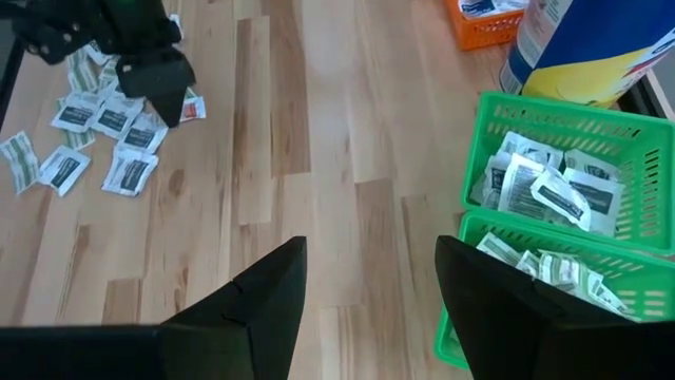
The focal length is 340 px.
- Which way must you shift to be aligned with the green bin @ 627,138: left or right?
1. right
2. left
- 1
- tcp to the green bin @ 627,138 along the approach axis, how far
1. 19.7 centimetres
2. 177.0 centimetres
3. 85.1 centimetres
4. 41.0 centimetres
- 1
